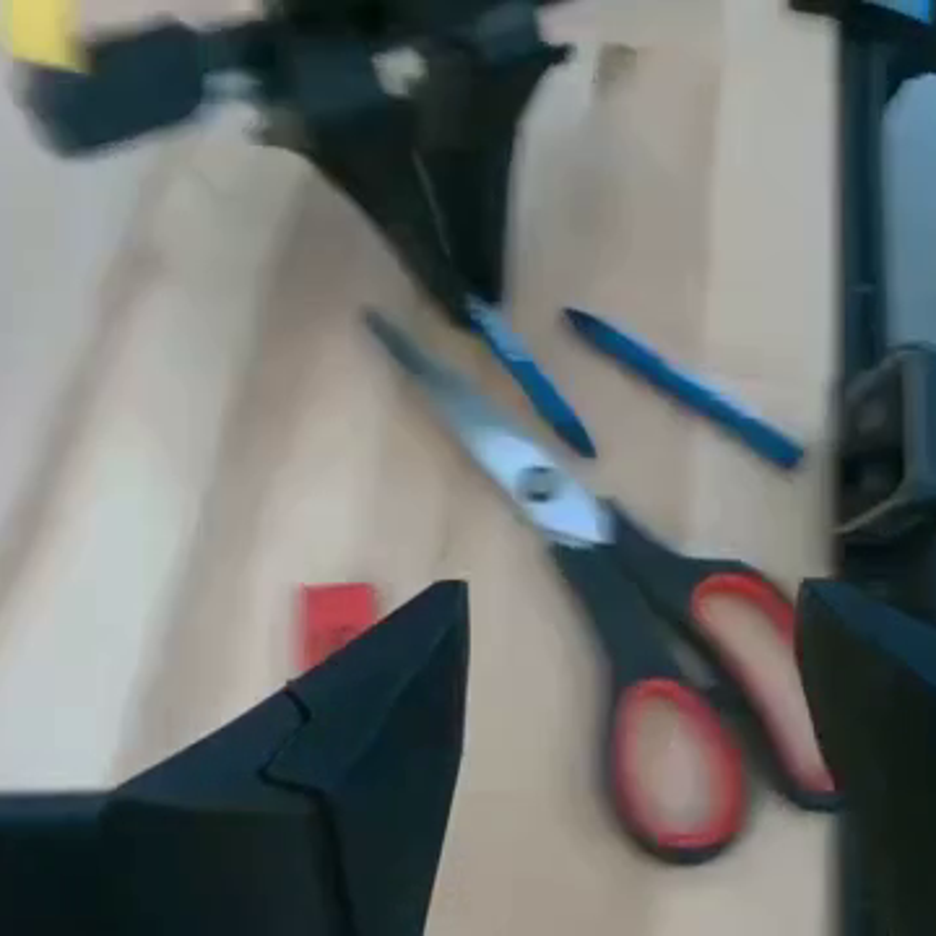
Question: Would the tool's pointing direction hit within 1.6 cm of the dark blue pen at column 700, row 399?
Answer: no

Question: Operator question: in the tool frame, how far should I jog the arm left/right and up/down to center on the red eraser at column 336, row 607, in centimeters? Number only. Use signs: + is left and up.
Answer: 7.1, -5.5

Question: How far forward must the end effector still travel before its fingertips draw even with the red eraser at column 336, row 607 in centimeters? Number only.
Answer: 10.4

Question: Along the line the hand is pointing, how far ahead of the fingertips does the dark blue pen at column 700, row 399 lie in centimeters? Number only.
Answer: 15.7

